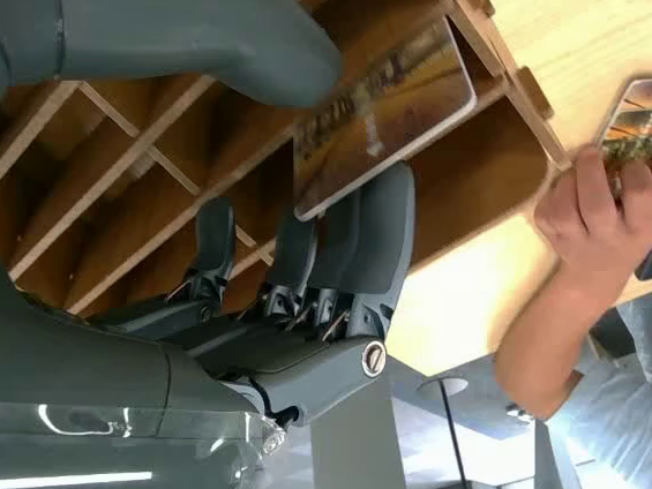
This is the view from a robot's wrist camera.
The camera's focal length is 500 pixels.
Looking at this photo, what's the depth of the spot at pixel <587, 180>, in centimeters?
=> The camera is 30.8 cm from the spot at pixel <587, 180>.
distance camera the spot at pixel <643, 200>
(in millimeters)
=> About 302 mm.
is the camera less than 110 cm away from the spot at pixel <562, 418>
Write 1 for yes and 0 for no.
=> 1
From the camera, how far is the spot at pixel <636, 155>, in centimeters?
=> Somewhere near 31.9 cm.
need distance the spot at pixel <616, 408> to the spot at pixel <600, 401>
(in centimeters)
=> It comes to 2.1 cm.
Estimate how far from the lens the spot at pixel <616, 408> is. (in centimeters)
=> It's 52.7 cm away.
